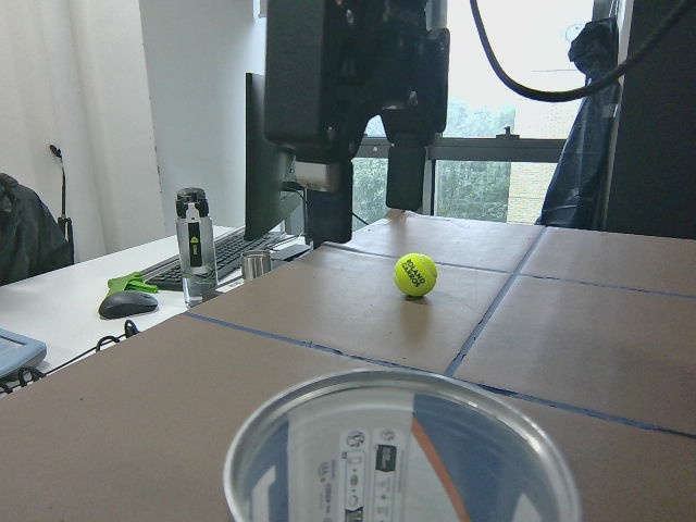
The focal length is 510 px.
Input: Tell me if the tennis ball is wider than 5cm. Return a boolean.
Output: True
